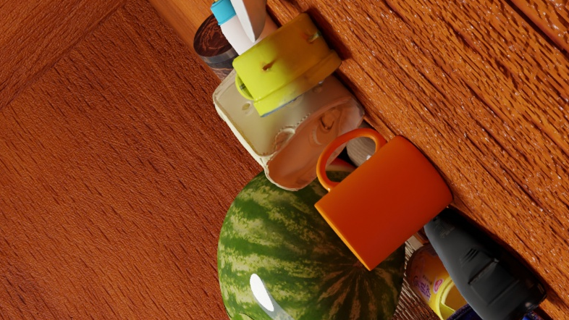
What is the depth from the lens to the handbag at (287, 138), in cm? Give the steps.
Edge pixels: (220, 83), (315, 178)
Real size across the line of sight ≈ 13.1 cm
Apparent size = √((315 - 220)² + (178 - 83)²) = 134 px
Focal length ≈ 660 px
Distance from the camera = focal length × real size / apparent size = 660 × 13.1 / 134 = 64.5 cm
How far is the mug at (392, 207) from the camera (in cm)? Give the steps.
Edge pixels: (333, 140), (414, 234)
Real size across the line of sight ≈ 11.0 cm
Apparent size = √((414 - 333)² + (234 - 140)²) = 124 px
Distance from the camera = focal length × real size / apparent size = 660 × 11.0 / 124 = 58.5 cm
